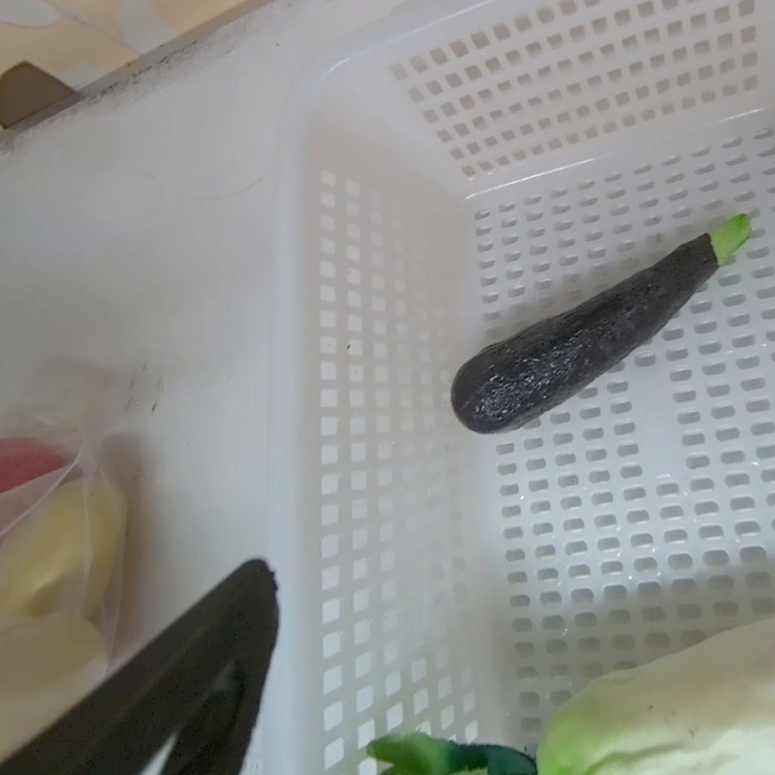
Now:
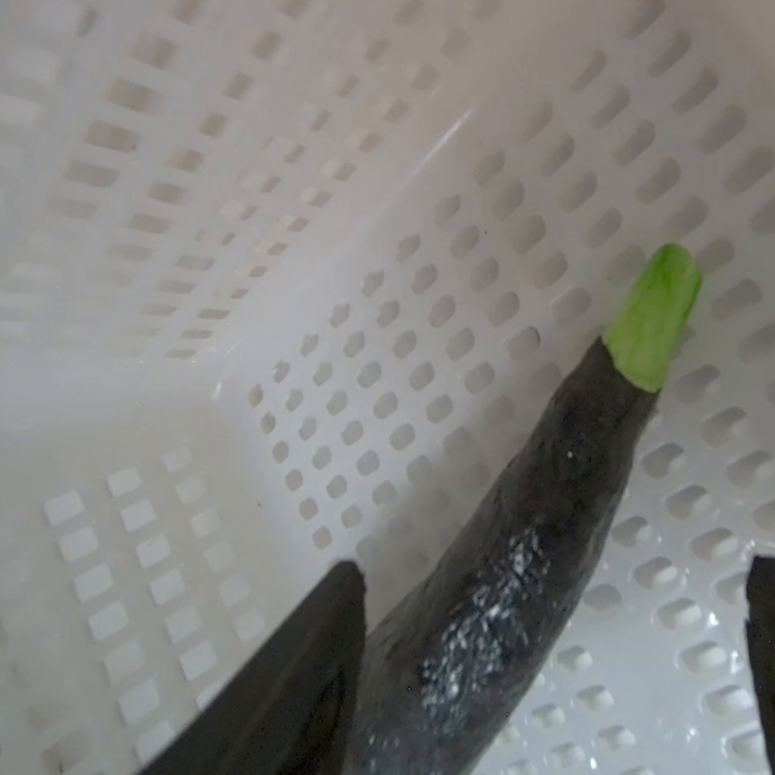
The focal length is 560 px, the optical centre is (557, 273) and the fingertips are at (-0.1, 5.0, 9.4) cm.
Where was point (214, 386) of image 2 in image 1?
[465, 196]
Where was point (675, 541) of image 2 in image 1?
[692, 343]
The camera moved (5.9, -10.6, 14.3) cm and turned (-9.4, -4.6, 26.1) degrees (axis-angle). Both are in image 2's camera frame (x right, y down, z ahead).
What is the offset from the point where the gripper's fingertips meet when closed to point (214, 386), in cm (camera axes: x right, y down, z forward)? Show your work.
In image 1: (465, 196)
Lens distortion: small
Without the rotation = (465, 196) rotated by (9.4, 4.6, -26.1) degrees = (462, 144)
Parallax in x = 462 - 214 = 248 px
Pixels from centre = 462 - 557 = -95 px
Depth = (focal length * move right - pixels from centre * move ahead) / parallax = (560 * 5.9 - (-95) * 14.3) / 248 = (3304 - (-1358.5)) / 248 = 4662.5 / 248 = 18.8 cm
Right of the camera: about -11.6 cm
Down from the camera: about 3.6 cm
From the fingertips = (right, down, depth) - fingertips = (-11.6, 3.6, 18.8) - (-0.1, 5.0, 9.4) = (-11.5, -1.4, 9.4) cm
Between the fingers? no
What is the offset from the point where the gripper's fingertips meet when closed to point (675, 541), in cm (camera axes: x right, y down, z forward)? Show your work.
In image 1: (692, 343)
Lens distortion: small
Without the rotation = (692, 343) rotated by (9.4, 4.6, -26.1) degrees = (736, 176)
Parallax in y = 176 - 541 = -365 px
Pixels from centre = 176 - 273 = -97 px
Depth = (focal length * move down - pixels from centre * move ahead) / parallax = (560 * (-10.6) - (-97) * 14.3) / (-365) = (-5936 - (-1387.1)) / (-365) = -4548.9 / (-365) = 12.5 cm
Right of the camera: about 2.6 cm
Down from the camera: about 5.6 cm
From the fingertips = (right, down, depth) - fingertips = (2.6, 5.6, 12.5) - (-0.1, 5.0, 9.4) = (2.7, 0.6, 3.1) cm
Between the fingers? no
